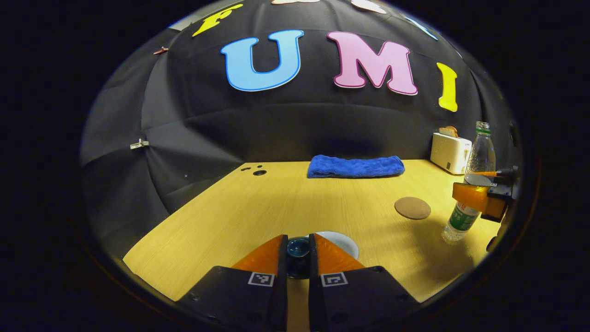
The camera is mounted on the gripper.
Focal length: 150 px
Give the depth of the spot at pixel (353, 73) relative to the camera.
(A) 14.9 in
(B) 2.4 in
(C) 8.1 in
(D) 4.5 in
A
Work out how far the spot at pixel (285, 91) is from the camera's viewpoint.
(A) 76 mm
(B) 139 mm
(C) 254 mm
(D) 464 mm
D
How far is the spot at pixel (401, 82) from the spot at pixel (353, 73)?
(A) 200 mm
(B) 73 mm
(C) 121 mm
A
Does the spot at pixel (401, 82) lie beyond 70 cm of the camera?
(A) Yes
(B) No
B
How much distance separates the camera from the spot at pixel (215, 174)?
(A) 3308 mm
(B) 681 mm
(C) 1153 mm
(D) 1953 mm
B
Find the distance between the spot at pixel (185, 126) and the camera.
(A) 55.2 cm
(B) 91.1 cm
A
